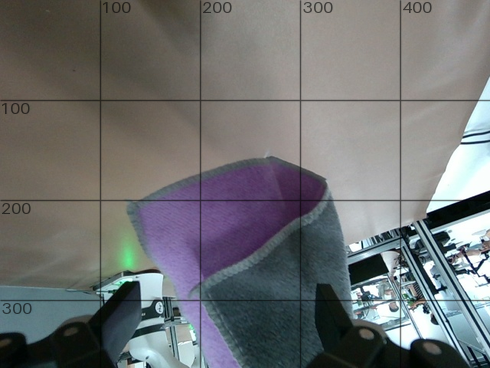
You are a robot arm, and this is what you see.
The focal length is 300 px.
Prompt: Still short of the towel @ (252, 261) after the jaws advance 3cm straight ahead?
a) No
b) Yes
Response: a)

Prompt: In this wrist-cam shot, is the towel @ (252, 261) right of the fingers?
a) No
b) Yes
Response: b)

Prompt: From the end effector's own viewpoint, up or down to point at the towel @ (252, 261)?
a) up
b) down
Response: a)

